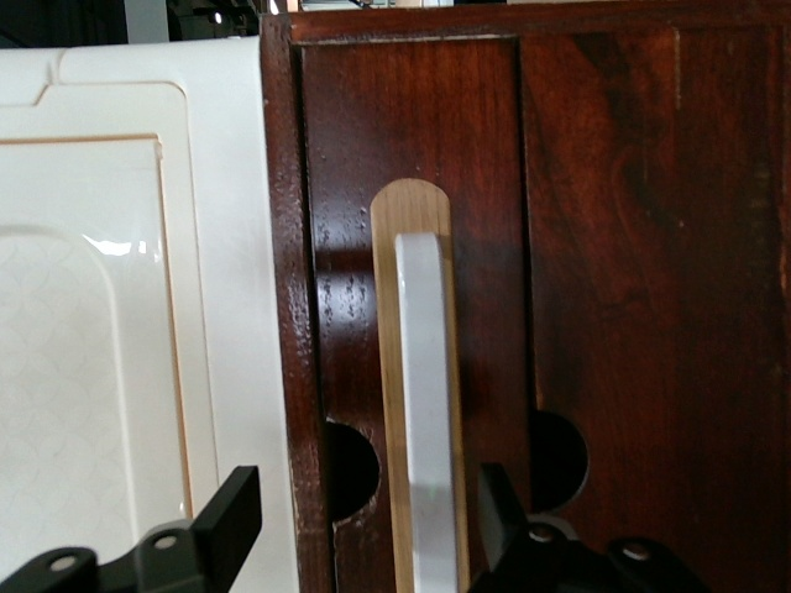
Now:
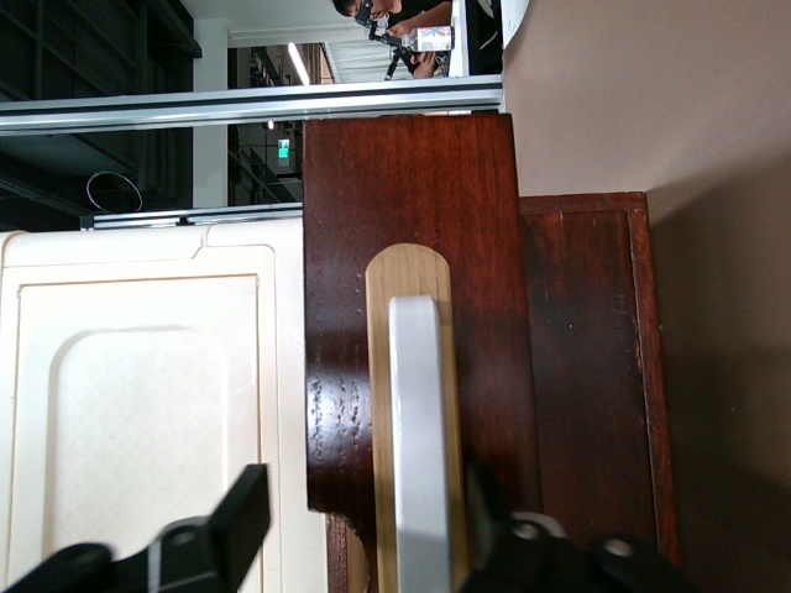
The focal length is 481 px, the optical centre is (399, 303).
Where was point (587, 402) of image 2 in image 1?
[699, 342]
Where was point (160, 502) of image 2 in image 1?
[22, 512]
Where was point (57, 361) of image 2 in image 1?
out of view
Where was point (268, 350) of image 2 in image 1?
[186, 267]
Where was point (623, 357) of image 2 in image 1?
[758, 272]
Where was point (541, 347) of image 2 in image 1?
[634, 258]
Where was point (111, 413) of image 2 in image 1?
out of view
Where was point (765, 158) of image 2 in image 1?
out of view
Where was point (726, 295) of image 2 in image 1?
out of view
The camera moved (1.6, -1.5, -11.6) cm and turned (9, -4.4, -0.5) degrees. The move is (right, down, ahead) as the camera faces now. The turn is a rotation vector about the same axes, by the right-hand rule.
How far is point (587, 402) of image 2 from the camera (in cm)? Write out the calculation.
Same point in image 1: (699, 342)
Lens distortion: small
With the camera's turn undone = (699, 342) rotated by (-9, 4.4, 0.5) degrees = (761, 427)
Disparity in x = 761 - 587 = 174 px
Pixels from centre = 761 - 399 = 362 px
Depth = (focal length * move right - pixels from centre * move ahead) / disparity = (481 * 1.6 - 362 * (-11.6)) / 174 = (769.6 - (-4199.2)) / 174 = 4968.8 / 174 = 28.6 cm
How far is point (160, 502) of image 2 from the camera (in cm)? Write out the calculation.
Same point in image 1: (22, 512)
Lens distortion: small
With the camera's turn undone = (22, 512) rotated by (-9, 4.4, 0.5) degrees = (49, 590)
Disparity in x = 49 - 160 = -111 px
Pixels from centre = 49 - 399 = -350 px
Depth = (focal length * move right - pixels from centre * move ahead) / disparity = (481 * 1.6 - (-350) * (-11.6)) / (-111) = (769.6 - 4060) / (-111) = -3290.4 / (-111) = 29.6 cm
